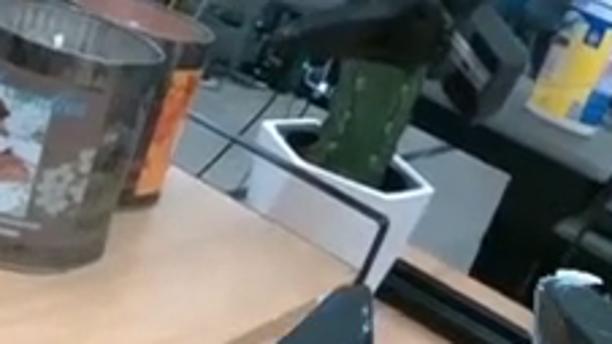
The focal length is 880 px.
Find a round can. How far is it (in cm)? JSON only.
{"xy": [55, 71], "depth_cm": 31.0}
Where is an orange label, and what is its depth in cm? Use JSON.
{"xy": [158, 177], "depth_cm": 42.9}
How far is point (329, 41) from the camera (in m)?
0.430
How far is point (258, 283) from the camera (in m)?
0.407
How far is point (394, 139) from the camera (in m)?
0.695
